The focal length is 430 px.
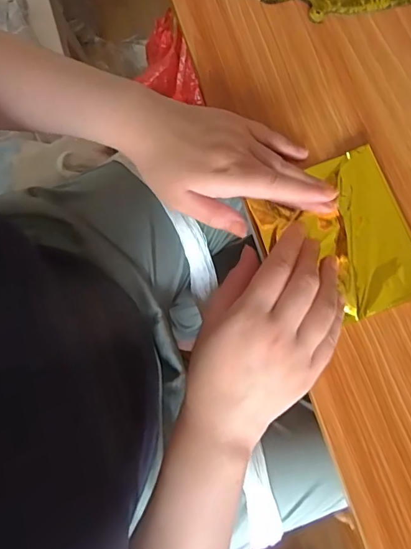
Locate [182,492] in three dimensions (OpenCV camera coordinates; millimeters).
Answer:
(-13, 136, 327)

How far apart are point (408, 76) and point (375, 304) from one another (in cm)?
19.8

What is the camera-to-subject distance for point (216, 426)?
12.48 inches

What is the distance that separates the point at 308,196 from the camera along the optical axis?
294 millimetres

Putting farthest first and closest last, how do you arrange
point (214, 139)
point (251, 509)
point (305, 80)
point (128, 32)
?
1. point (128, 32)
2. point (251, 509)
3. point (305, 80)
4. point (214, 139)

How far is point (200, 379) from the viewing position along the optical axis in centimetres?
32.3

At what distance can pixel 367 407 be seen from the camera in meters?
0.331

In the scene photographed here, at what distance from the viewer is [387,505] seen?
1.080ft

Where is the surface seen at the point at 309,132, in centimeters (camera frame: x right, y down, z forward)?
(9.0, -12.2, 34.5)

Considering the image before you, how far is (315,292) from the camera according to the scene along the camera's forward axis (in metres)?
0.302

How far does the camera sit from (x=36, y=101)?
1.049 ft

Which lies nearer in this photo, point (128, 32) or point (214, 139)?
point (214, 139)

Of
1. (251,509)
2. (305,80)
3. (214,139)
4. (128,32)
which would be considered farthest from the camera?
(128,32)

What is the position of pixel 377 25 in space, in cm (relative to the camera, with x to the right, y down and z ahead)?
(15.6, -22.4, 33.7)

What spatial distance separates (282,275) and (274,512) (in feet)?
1.090

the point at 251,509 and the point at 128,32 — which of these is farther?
the point at 128,32

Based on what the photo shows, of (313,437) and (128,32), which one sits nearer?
(313,437)

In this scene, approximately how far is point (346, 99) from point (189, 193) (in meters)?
0.162

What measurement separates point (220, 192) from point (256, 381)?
0.430 ft

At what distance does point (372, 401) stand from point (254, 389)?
0.092m

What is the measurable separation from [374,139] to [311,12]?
0.134m

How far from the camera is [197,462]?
1.062ft

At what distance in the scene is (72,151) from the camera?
0.630 meters
